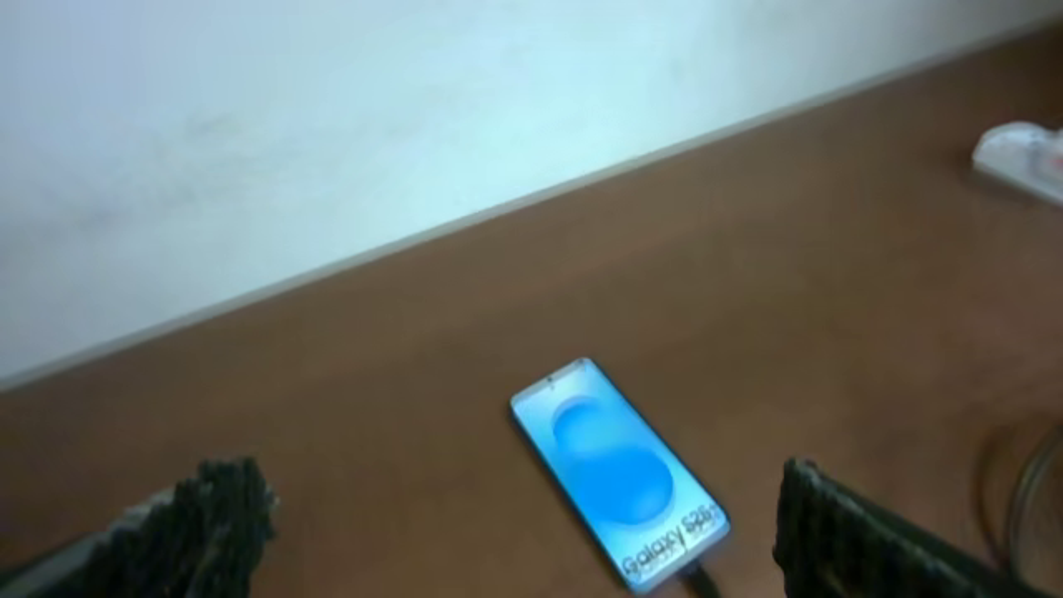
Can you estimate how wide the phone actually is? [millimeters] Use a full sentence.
A gripper closing on the phone needs an opening of about 73 millimeters.
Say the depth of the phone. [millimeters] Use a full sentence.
The depth of the phone is 327 millimeters.
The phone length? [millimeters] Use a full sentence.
Measured along its longest side, the phone is about 161 millimeters.
